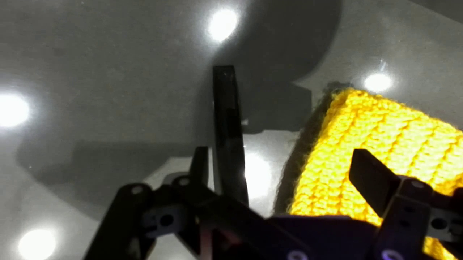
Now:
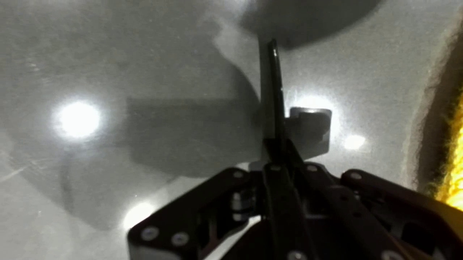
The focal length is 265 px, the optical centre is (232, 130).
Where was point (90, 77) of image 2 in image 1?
[27, 53]
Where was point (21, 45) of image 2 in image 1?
out of view
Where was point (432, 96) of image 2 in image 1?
[294, 148]
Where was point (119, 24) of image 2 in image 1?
[69, 21]
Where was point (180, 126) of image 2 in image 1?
[94, 117]
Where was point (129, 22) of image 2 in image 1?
[78, 23]
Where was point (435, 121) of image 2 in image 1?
[294, 167]
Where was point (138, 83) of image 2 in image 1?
[69, 70]
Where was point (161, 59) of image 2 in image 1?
[96, 58]
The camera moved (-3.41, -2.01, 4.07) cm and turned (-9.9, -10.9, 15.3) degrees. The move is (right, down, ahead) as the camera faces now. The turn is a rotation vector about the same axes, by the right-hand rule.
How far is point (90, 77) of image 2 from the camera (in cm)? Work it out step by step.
Same point in image 1: (27, 53)
Lens distortion: small
Corrected for the turn = (27, 53) rotated by (9.9, 10.9, -15.3) degrees = (74, 62)
Disparity in x = 74 - 90 = -16 px
Pixels from centre = 74 - 232 = -158 px
Depth = (focal length × move right - pixels from centre × move ahead) / disparity = (265 × (-3.41) - (-158) × 4.07) / (-16) = (-903.65 - (-643.06)) / (-16) = -260.59 / (-16) = 16.3 cm
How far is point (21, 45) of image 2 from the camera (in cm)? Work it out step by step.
Same point in image 1: out of view, so can't triangulate
Depth ≈ 15.4 cm
